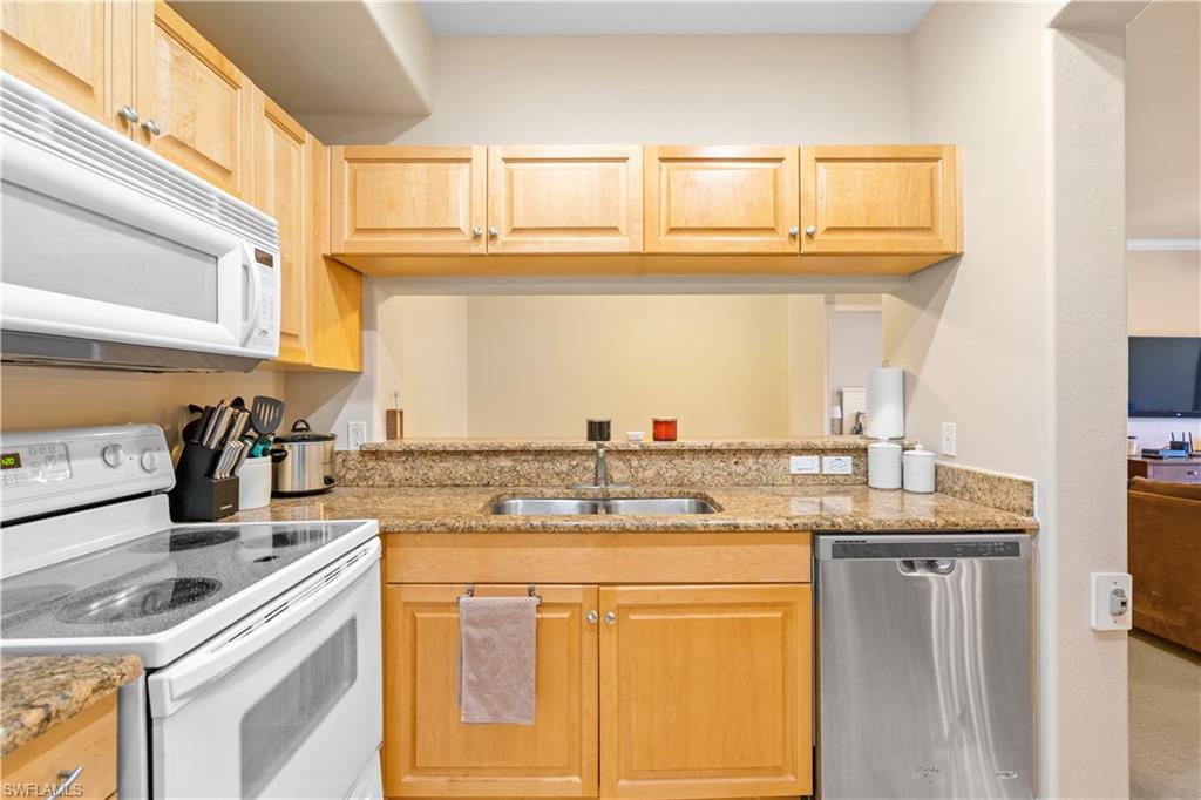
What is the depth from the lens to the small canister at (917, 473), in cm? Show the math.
Edges: (919, 446), (919, 494)
Physical size across the line of sight: about 17.8 cm
Apparent size = 494 - 446 = 48 px
Focal length: about 530 px
Distance from the camera = focal length * physical size / apparent size = 530 * 17.8 / 48 = 196.5 cm
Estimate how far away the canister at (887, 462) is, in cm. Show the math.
Edges: (885, 441), (885, 490)
Physical size across the line of sight: about 18.9 cm
Apparent size = 490 - 441 = 49 px
Distance from the camera = focal length * physical size / apparent size = 530 * 18.9 / 49 = 204.4 cm
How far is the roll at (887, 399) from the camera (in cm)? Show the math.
Edges: (885, 367), (885, 441)
Physical size across the line of sight: about 30.5 cm
Apparent size = 441 - 367 = 74 px
Distance from the camera = focal length * physical size / apparent size = 530 * 30.5 / 74 = 218.4 cm
